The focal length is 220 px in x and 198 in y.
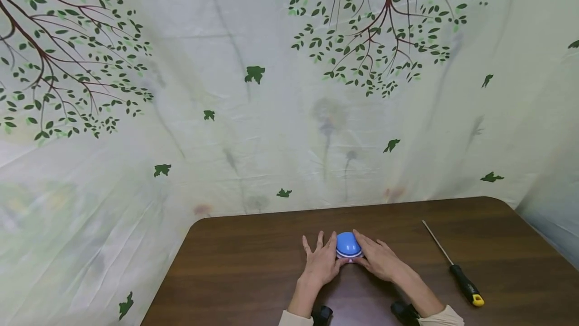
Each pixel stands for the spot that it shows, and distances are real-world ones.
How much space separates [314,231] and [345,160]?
26.8 cm

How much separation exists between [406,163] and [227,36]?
0.54 m

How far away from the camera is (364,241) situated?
0.54 meters

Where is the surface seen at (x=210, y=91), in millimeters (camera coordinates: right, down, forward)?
(-188, -169, 465)

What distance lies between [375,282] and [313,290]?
17.6 cm

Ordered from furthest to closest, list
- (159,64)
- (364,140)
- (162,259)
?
(162,259) > (364,140) > (159,64)

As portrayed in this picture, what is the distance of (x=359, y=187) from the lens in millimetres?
663

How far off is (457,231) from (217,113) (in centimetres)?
70.4

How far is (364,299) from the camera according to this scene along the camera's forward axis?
48.8 centimetres

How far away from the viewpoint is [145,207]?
1.850 ft

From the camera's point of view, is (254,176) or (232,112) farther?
(254,176)

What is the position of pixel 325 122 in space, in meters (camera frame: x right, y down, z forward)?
(0.066, -0.108, 0.522)

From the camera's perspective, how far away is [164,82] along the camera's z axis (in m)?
0.46

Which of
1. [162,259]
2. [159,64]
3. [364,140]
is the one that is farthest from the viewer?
[162,259]

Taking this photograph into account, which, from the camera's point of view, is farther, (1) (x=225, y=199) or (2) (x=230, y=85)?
(1) (x=225, y=199)

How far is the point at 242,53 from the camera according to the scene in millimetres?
423

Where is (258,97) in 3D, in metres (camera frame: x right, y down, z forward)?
(-0.087, -0.161, 0.482)

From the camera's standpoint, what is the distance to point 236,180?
0.63 metres

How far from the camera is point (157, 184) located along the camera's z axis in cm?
60.7

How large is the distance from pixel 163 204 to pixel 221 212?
0.18m

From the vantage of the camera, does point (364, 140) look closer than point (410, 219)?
Yes

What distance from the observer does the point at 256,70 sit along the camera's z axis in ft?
1.45

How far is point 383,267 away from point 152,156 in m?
0.63
